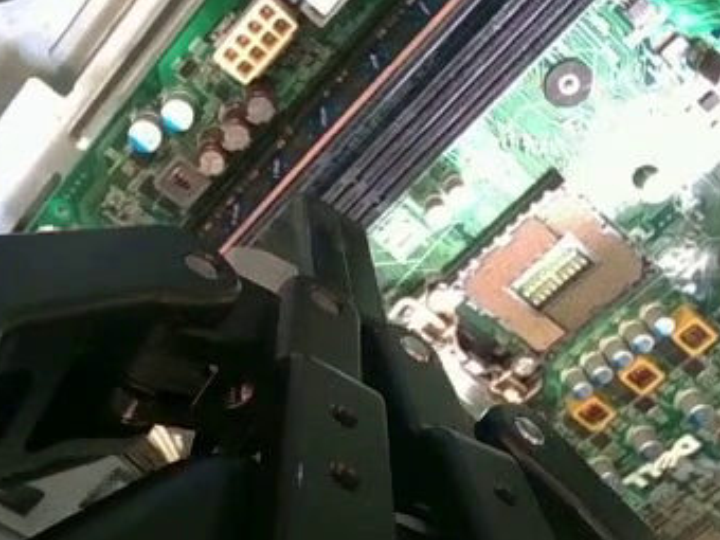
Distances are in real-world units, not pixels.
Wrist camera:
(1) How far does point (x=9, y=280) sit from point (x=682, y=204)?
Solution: 7.6 inches
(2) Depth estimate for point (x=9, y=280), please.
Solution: 3.3 inches
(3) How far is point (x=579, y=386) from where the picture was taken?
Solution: 9.9 inches
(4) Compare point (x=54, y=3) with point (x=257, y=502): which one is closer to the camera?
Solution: point (x=257, y=502)
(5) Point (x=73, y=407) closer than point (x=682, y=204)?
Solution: yes
